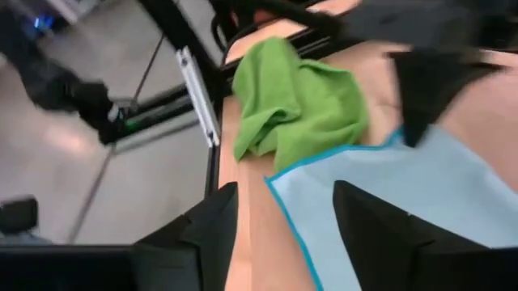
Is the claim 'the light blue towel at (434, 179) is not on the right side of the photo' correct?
no
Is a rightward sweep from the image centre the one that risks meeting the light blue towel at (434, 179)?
yes
